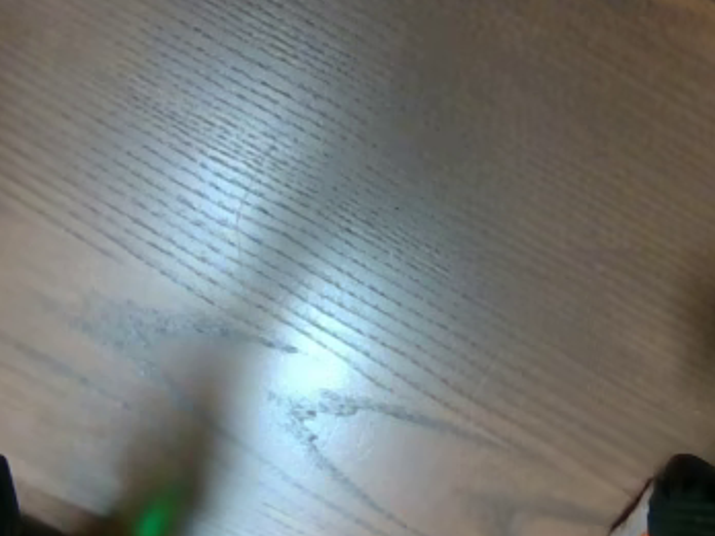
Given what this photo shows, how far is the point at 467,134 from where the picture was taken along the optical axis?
0.816ft

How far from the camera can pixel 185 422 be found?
0.331m

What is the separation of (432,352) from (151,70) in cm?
16.5

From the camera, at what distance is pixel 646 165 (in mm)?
247

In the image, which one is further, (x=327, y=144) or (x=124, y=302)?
(x=124, y=302)

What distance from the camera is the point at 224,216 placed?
0.275 meters

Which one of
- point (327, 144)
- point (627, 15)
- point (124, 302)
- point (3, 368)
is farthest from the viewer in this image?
point (3, 368)

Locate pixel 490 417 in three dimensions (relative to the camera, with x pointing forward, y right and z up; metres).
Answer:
(0.311, 0.061, -0.069)

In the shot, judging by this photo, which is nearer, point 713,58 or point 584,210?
point 713,58

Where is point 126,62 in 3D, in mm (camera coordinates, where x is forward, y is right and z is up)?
(248, -88, 78)

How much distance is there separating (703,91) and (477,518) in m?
0.225

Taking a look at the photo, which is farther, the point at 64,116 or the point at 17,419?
the point at 17,419

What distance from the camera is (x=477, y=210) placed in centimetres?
26.2

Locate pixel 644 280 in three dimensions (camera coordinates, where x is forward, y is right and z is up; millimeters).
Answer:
(270, 114, -5)

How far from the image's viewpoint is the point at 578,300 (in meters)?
0.277

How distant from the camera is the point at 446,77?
0.239 m

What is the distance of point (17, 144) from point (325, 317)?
0.485ft

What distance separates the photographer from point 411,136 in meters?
0.251

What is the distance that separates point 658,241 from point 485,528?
0.174 metres

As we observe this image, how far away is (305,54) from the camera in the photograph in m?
0.240

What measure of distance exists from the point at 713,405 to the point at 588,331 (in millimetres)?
67

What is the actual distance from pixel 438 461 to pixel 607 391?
0.281 feet

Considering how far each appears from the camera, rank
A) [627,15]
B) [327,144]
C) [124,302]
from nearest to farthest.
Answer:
[627,15], [327,144], [124,302]
